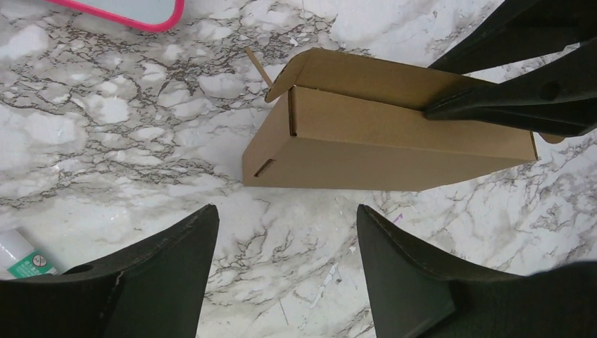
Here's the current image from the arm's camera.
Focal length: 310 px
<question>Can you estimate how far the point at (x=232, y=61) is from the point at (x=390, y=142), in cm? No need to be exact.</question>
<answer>17</answer>
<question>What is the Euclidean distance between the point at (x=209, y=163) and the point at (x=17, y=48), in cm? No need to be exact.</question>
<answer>16</answer>
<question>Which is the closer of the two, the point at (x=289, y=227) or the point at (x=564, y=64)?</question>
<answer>point at (x=564, y=64)</answer>
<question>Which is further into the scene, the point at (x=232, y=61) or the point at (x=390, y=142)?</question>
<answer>point at (x=232, y=61)</answer>
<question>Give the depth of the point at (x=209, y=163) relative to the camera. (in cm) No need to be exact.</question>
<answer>27</answer>
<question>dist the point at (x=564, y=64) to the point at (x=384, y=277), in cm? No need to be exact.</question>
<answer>11</answer>
